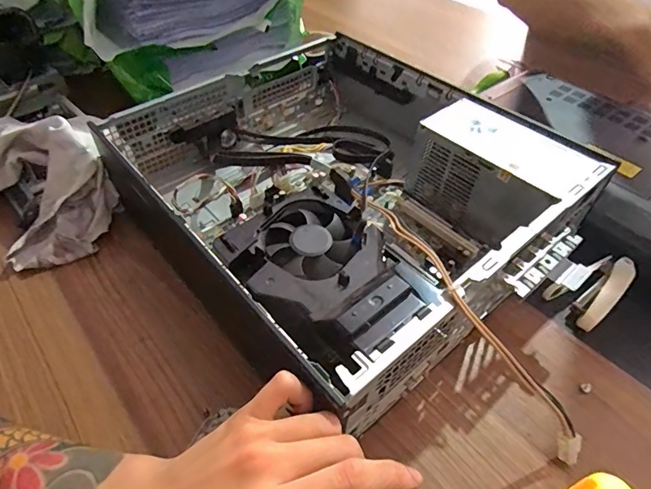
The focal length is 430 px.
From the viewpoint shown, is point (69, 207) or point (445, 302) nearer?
point (445, 302)

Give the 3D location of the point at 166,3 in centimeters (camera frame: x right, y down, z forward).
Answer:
(-19.6, -29.5, 51.3)

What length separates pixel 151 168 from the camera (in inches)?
19.80

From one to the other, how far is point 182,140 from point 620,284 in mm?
475

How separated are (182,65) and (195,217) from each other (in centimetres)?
25.0

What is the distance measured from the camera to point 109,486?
23.8 centimetres

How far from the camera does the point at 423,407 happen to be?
13.49 inches

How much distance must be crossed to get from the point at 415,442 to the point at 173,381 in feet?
0.899

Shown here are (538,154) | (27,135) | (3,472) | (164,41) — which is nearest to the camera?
(3,472)

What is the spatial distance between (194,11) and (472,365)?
20.48 inches

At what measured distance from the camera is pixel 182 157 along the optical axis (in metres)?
0.519

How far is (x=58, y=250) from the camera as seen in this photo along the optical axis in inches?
17.03

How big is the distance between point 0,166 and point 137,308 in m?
0.224

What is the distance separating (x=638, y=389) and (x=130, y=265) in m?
0.477

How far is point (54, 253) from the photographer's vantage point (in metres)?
0.432

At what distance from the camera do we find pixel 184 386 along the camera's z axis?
18.50 inches

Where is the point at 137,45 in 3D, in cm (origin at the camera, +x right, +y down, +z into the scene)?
(-23.6, -24.9, 52.4)

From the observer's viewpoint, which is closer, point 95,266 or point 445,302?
point 445,302

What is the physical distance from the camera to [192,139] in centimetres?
51.1

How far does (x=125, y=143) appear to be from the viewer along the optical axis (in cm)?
46.2

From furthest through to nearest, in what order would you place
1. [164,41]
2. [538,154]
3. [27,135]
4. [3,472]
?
[164,41], [27,135], [538,154], [3,472]

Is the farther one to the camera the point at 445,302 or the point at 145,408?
the point at 145,408

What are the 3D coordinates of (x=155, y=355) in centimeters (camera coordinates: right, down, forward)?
(-18.9, 12.3, 47.1)
